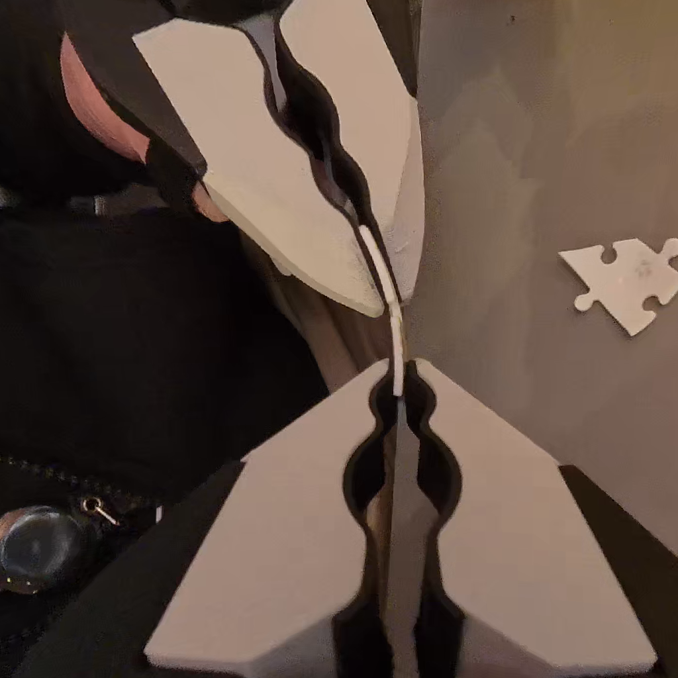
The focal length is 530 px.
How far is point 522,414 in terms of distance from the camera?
19.2cm

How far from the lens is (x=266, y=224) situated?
146 mm

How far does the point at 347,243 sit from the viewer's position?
0.142 meters

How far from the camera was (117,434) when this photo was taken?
0.214m

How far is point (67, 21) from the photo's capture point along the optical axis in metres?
0.158

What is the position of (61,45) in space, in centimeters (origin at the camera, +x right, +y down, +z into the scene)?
(-11.8, -12.5, 27.7)

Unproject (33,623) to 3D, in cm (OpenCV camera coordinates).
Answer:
(-10.2, 9.9, 18.3)

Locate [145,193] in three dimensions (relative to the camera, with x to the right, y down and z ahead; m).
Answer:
(-0.123, -0.091, 0.393)

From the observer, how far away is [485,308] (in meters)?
0.213

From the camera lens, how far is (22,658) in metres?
0.179

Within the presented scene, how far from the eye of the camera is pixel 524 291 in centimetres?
20.2

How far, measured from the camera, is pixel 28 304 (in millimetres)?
228
